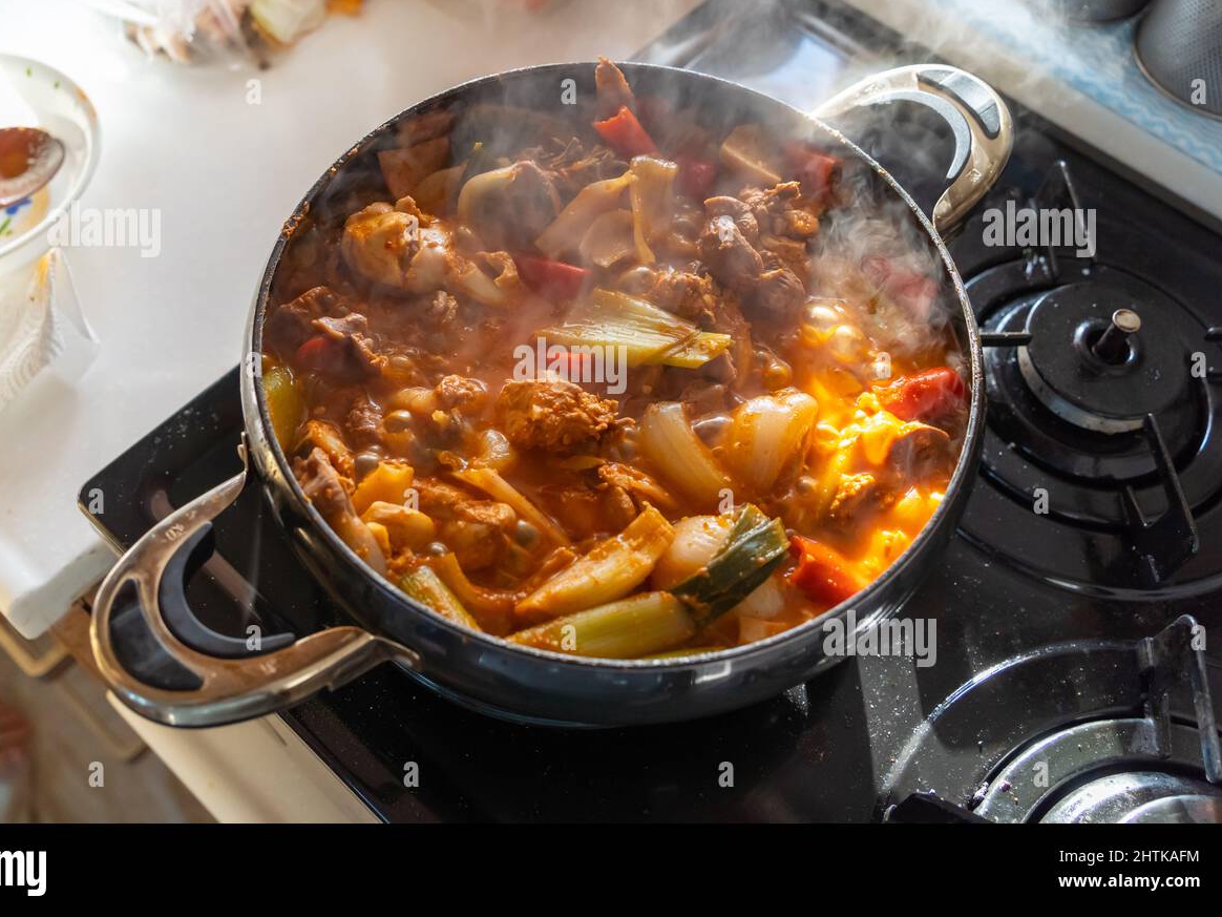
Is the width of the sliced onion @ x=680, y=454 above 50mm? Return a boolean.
false
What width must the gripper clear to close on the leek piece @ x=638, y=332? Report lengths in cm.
2.7cm, roughly.
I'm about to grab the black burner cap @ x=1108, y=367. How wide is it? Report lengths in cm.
About 7.6cm across.
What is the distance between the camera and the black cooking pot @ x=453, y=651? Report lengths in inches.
It's roughly 21.3in from the lens.
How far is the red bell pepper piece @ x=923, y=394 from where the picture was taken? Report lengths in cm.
Roughly 64.7cm from the viewpoint.
